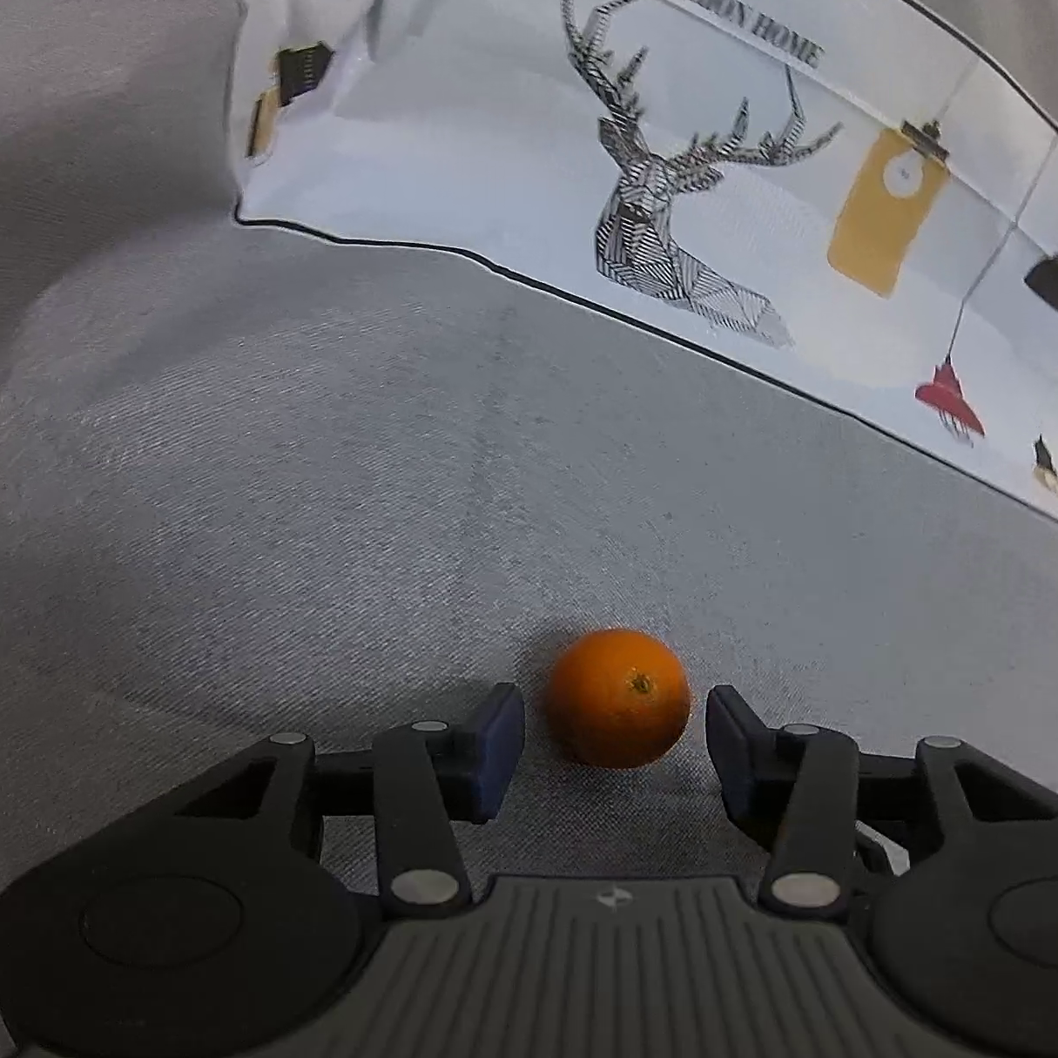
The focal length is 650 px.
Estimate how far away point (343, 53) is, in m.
0.231
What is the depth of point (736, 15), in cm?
27.8
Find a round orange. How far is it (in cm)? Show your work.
Position in the image: (616, 690)
Edge pixels: (548, 681), (688, 716)
Apparent size = √((688 − 548)² + (716 − 681)²) = 144 px
Real size ≈ 3.8 cm
Distance from the camera = focal length × real size ÷ apparent size = 650 × 3.8 ÷ 144 = 17.2 cm
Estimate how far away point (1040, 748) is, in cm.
27.7
